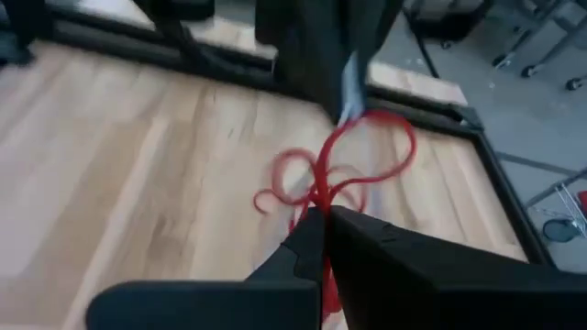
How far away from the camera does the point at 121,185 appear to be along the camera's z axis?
320 millimetres

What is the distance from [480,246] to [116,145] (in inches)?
19.24

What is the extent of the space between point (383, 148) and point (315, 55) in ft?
1.24

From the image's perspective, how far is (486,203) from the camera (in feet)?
1.52

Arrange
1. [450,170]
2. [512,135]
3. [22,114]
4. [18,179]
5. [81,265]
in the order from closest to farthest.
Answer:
[81,265] → [18,179] → [22,114] → [450,170] → [512,135]

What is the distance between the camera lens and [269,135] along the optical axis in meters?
0.42

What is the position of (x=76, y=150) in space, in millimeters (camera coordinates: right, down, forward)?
(-244, -17, 329)

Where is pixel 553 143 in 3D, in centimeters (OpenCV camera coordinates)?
(188.6, -16.6, 214.1)

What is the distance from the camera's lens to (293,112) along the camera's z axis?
46.8 cm

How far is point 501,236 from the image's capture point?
431 millimetres

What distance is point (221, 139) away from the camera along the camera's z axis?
1.297 ft

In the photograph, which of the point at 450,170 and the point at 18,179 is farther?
the point at 450,170

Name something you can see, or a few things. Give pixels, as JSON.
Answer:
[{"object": "red bands", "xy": [317, 196]}]

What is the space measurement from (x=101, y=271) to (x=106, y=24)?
0.37 metres

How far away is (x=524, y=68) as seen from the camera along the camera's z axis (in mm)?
2823

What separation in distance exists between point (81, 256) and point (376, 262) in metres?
0.30

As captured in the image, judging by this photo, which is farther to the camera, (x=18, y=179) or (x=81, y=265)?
(x=18, y=179)

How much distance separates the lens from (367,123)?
50.3 cm
